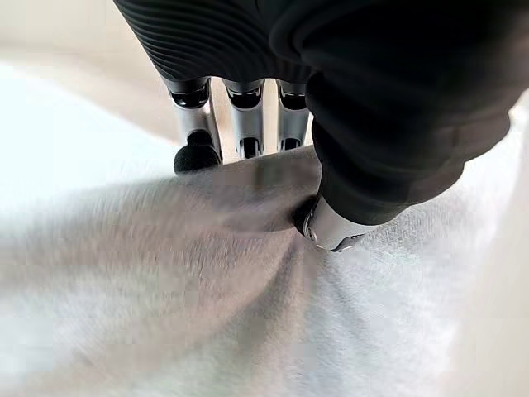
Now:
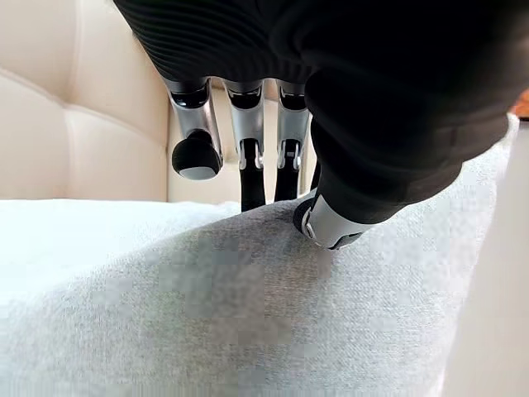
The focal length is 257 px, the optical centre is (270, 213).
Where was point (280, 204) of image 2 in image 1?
moved
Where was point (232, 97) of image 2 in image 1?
on the gripper
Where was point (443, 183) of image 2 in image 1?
on the gripper
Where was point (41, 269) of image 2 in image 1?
out of view
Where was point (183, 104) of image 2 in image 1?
on the gripper
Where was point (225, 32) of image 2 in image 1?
on the gripper
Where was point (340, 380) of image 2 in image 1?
out of view
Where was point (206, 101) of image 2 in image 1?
on the gripper
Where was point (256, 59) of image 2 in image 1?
on the gripper
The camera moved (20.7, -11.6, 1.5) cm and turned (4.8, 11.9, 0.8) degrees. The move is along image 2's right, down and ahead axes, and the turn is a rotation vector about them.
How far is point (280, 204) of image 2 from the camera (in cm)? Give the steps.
Match in image 1: it moved, so can't triangulate
Depth by eye ≈ 11.8 cm
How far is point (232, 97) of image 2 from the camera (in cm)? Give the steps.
Match in image 1: it moves with the camera, so can't triangulate
Depth by eye ≈ 13.0 cm
